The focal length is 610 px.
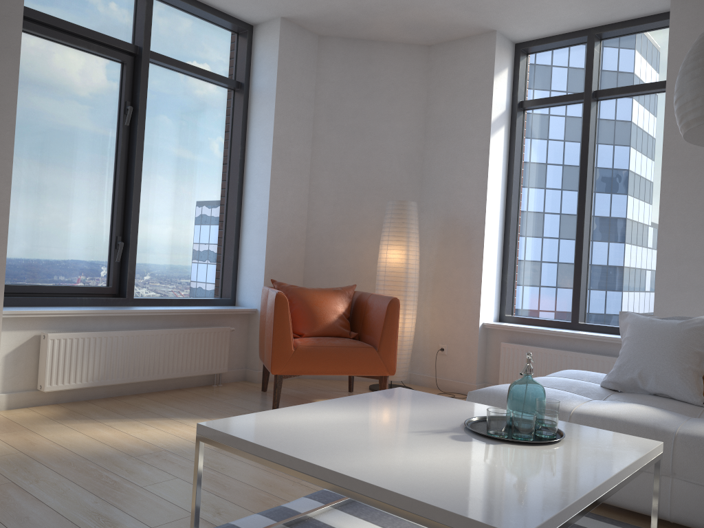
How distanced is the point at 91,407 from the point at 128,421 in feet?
1.39

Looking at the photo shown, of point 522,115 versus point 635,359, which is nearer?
point 635,359

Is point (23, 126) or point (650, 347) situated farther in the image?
point (23, 126)

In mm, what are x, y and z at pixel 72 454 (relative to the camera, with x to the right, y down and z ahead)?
(-1330, 908, 2901)

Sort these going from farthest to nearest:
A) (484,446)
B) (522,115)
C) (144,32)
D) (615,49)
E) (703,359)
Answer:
1. (522,115)
2. (615,49)
3. (144,32)
4. (703,359)
5. (484,446)

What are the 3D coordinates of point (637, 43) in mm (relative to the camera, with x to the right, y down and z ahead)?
(2211, -1706, 4720)

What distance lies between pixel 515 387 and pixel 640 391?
52.3 inches

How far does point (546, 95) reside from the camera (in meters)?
5.18

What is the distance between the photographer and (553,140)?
5116 mm

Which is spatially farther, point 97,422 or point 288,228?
point 288,228

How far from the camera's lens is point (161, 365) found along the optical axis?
4324 millimetres

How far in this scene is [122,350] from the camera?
4.09 m

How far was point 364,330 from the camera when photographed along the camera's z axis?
440 centimetres

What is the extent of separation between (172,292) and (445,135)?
2.64 meters

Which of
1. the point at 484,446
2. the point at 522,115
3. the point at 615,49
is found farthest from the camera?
the point at 522,115

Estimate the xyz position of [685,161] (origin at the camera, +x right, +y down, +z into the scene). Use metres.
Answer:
(2.21, -0.68, 4.04)

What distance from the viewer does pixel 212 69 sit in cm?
506

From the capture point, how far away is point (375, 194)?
5.37 m

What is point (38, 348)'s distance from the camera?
12.4ft

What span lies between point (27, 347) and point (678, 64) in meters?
4.59

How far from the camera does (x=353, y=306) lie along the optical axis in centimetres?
476

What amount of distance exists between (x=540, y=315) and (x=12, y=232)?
4005 mm

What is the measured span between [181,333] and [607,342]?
311 centimetres
